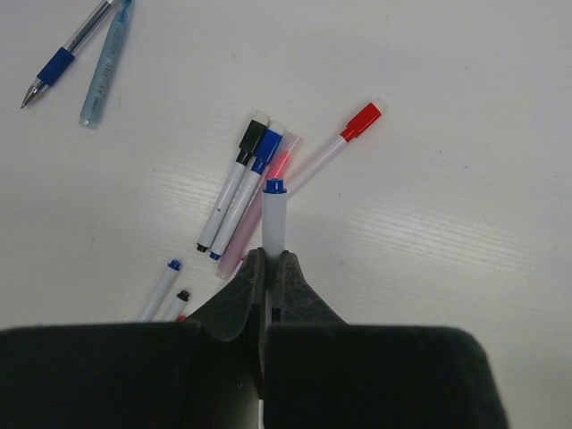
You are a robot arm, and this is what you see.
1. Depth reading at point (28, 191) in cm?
25.5 cm
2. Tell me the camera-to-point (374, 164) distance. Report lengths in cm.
26.9 cm
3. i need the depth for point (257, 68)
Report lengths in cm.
26.6 cm
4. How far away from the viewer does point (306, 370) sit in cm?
3.1 cm
